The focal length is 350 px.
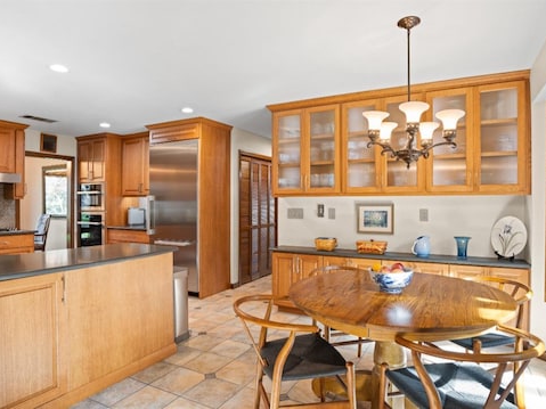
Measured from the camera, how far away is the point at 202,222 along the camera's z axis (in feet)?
15.6

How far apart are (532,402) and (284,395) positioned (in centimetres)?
161

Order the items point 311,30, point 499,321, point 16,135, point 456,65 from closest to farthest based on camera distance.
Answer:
point 499,321
point 311,30
point 456,65
point 16,135

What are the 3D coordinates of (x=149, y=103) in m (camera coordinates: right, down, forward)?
(-1.42, -1.18, 4.12)

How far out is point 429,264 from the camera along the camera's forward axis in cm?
326

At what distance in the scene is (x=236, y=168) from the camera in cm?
539

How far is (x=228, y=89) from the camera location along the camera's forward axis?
11.7 feet

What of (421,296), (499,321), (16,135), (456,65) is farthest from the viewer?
(16,135)

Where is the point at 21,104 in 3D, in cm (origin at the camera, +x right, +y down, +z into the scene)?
(-292, -117, 420)

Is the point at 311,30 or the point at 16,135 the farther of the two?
the point at 16,135

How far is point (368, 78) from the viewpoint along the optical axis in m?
3.23

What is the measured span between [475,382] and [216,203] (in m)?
3.95

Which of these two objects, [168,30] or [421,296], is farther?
[168,30]

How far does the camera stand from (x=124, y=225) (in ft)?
20.1

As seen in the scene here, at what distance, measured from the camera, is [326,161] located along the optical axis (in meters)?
3.91

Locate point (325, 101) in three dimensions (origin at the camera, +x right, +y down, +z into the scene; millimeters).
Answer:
(592, -1146, 3864)

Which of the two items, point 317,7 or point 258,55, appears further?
point 258,55

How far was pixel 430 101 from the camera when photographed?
3.39m

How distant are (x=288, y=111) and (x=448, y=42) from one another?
6.39 ft

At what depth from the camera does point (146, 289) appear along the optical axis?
2.81 m

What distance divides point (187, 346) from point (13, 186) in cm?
405

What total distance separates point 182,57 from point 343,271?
216 centimetres

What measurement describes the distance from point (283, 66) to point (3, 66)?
7.78 feet
